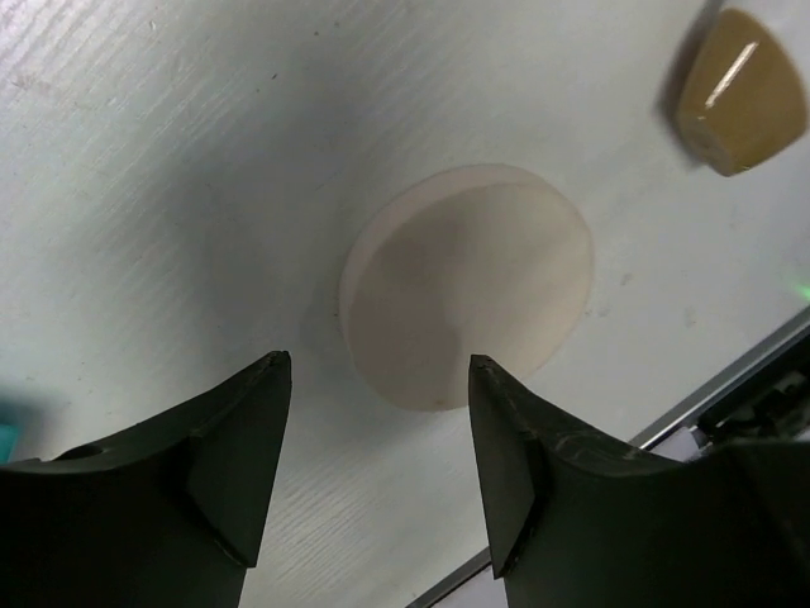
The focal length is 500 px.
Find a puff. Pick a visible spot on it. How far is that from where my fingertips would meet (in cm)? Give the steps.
Where the fingertips would meet: at (377, 364), depth ≈ 14.9 cm
Puff: at (467, 285), depth ≈ 17.0 cm
Ahead = object depth - fingertip depth = 17.0 - 14.9 = 2.1 cm
Right of the fingertips ≈ 3.0 cm
Down from the fingertips ≈ -2.5 cm
Straight-line distance = √(ahead² + right² + down²) = √(2.1² + 3.0² + (-2.5)²) = 4.4 cm
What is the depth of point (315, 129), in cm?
12.7
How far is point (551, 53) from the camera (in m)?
0.136
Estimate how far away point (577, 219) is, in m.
0.171
